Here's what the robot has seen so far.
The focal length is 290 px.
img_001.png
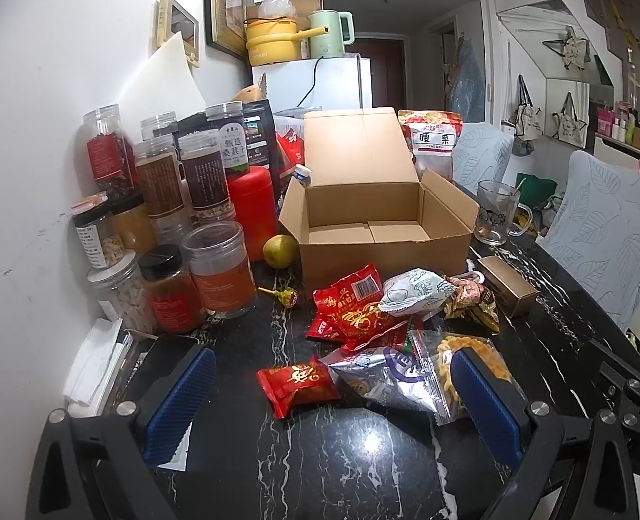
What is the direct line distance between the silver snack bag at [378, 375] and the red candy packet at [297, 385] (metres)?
0.075 m
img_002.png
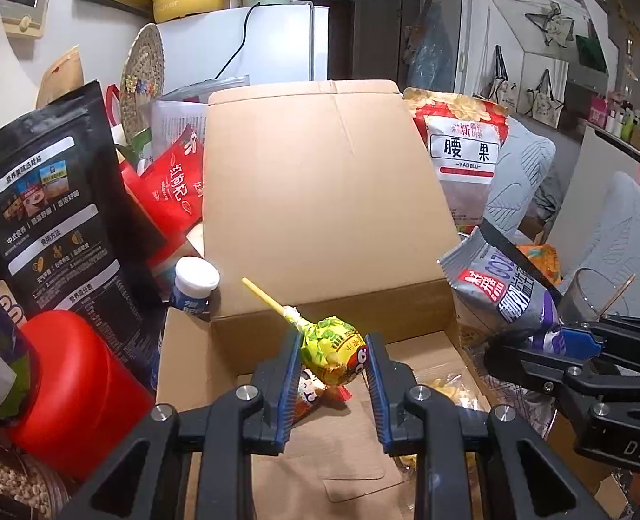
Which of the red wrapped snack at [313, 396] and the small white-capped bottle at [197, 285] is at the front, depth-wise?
The small white-capped bottle
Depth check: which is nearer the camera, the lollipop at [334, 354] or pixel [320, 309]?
The lollipop at [334, 354]
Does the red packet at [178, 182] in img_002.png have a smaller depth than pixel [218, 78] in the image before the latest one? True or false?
True
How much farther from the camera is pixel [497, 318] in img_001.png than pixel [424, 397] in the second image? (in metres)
0.210 m
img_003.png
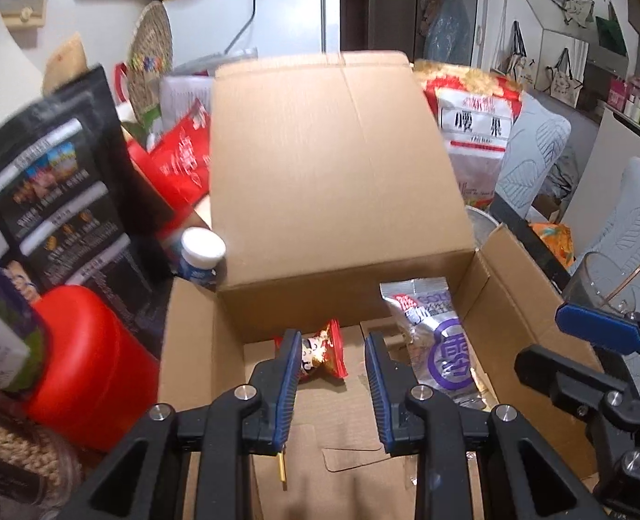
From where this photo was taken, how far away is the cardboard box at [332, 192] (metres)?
0.236 m
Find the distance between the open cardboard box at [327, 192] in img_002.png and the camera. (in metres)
0.246 m
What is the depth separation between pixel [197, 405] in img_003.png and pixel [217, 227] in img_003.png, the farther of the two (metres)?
0.080 m
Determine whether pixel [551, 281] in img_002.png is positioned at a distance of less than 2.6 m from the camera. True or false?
True
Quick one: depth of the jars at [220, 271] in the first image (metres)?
0.338 m
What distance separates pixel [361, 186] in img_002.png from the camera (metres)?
0.252 m
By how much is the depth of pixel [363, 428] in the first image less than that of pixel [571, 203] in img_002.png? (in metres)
0.944 m
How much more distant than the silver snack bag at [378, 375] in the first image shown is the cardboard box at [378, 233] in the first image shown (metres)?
0.299 m
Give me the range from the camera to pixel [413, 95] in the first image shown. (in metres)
3.249 m
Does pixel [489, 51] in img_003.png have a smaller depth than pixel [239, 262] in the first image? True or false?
False
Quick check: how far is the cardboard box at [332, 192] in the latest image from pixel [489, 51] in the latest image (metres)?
1.883 m
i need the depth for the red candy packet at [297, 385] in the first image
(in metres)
0.243 m
